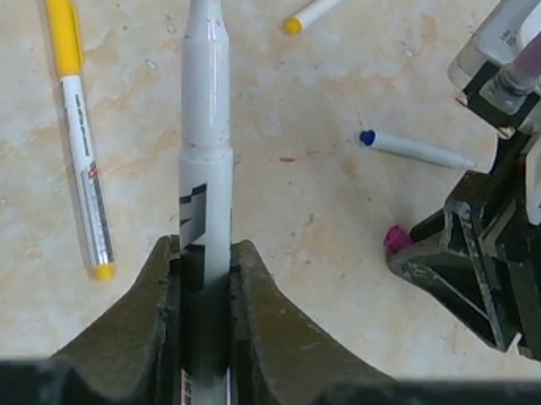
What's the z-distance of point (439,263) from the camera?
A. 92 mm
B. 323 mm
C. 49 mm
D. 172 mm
B

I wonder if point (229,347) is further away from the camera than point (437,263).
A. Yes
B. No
B

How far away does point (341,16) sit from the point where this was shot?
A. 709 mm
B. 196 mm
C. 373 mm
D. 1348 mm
C

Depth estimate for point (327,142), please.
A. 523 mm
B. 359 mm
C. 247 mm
B

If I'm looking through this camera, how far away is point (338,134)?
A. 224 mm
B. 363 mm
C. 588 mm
B

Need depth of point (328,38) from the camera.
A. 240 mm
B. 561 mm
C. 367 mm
C

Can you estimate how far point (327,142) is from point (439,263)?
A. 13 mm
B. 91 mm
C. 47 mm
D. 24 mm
B

